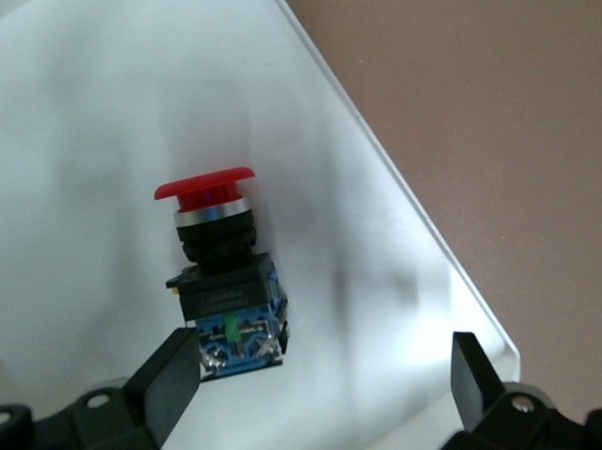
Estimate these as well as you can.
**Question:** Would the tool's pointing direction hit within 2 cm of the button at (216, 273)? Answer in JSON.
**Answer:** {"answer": false}

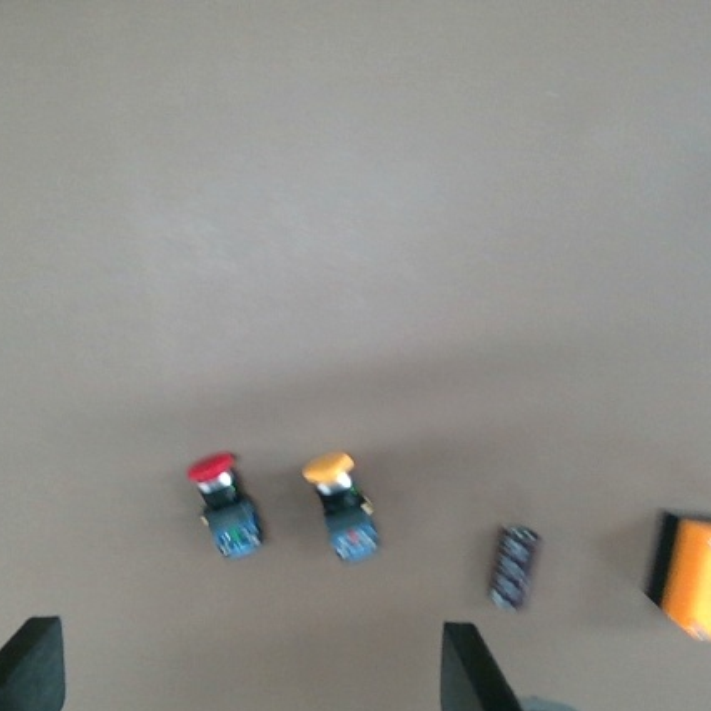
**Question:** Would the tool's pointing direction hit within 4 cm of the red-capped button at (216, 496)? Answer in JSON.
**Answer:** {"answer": false}

